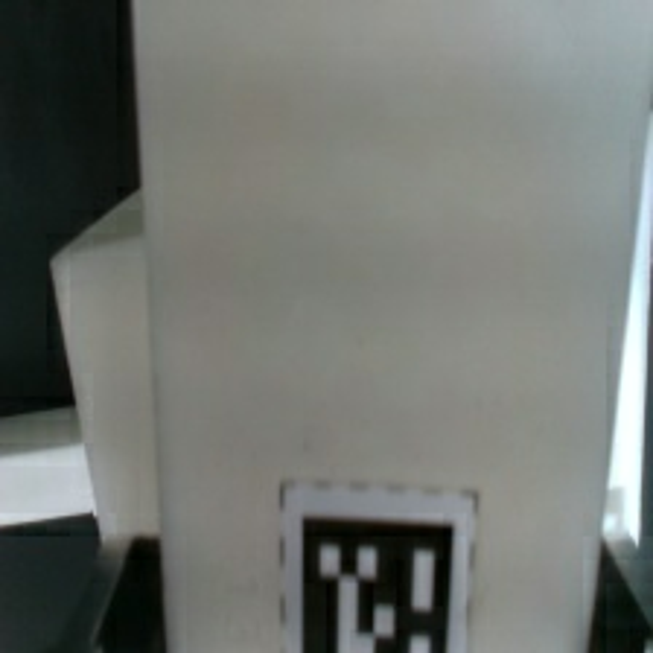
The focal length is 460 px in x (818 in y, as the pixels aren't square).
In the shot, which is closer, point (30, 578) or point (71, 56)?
point (71, 56)

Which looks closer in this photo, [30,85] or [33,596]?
[30,85]

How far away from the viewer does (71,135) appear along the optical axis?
0.22m

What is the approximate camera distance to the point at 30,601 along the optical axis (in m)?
0.26

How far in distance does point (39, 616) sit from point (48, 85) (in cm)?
16.4

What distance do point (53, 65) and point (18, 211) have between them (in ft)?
0.15

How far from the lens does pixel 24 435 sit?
0.23 m

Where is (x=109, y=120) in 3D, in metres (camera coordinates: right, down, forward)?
(-0.104, -0.053, 0.216)

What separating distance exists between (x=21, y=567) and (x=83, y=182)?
5.05 inches

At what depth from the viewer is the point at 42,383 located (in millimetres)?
237

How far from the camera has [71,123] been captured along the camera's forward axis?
21.7 centimetres

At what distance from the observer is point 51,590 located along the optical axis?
0.26 metres

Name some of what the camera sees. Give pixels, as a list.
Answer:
- white panel [365,263]

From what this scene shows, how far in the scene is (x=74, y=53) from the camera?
21.1 centimetres

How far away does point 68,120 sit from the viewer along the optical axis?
21.6 cm

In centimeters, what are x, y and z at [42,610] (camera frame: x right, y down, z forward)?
(-16.2, 9.1, 25.8)

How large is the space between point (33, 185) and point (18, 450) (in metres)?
0.07
